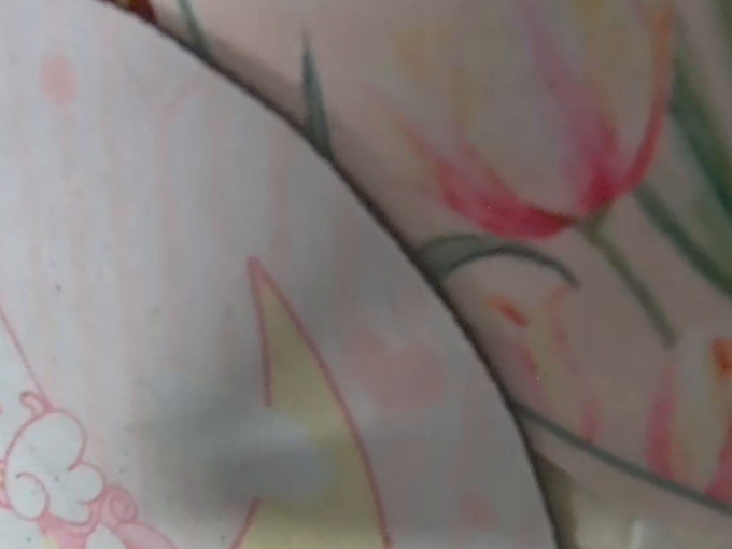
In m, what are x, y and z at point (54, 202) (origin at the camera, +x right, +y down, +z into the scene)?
(-0.048, -0.010, 0.110)

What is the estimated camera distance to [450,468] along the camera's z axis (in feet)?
0.309

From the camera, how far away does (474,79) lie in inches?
3.20

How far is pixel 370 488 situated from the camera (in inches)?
3.94

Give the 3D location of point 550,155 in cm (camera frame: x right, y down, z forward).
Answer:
(1.9, -1.1, 8.0)

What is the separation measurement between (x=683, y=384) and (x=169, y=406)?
7.3 cm

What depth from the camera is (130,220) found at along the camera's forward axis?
0.343 feet

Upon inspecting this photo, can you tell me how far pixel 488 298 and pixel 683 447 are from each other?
0.026 m

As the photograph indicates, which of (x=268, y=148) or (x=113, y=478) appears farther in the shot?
(x=113, y=478)

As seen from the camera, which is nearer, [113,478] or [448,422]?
[448,422]

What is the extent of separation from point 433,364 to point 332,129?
2.9cm

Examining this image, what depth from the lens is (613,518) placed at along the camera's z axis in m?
0.087

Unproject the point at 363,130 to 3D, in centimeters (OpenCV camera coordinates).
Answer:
(-0.1, -1.5, 8.7)

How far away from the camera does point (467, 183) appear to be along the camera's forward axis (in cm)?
8.4

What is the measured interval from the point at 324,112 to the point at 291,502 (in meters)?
0.053

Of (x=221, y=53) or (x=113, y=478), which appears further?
(x=113, y=478)

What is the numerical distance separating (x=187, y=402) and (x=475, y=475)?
45mm

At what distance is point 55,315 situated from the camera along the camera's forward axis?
0.380 ft

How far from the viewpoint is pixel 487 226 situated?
8.4 centimetres

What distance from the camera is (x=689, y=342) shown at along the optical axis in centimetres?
7.9
